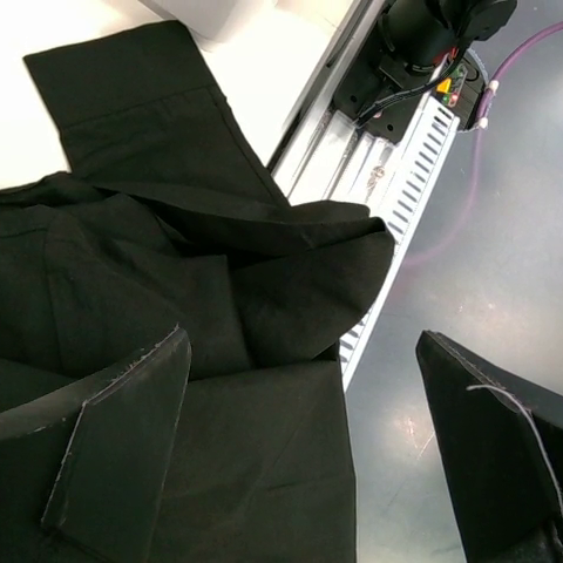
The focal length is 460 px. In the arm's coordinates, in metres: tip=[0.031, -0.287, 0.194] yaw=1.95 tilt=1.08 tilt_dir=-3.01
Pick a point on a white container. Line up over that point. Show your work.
White container: pixel (215, 22)
Spot straight below the gripper: (230, 349)
Gap right in the picture ≈ -0.009 m
Gap up in the picture ≈ 0.217 m
Picture right, in the arm's axes = (cos(yaw), sin(yaw)) = (cos(1.95), sin(1.95)) = (-0.370, 0.929)
Picture up, in the arm's axes = (-sin(yaw), cos(yaw)) = (-0.929, -0.370)
Move = gap right × picture right + gap up × picture up = -0.009 × (-0.370, 0.929) + 0.217 × (-0.929, -0.370) = (-0.198, -0.089) m
Goal = tip + move = (0.031, -0.287) + (-0.198, -0.089) = (-0.167, -0.376) m
Length of the move = √((-0.198)² + (-0.089)²) = 0.217 m
Lined up to begin with (within 0.02 m)? 0.217 ≥ 0.02, so no
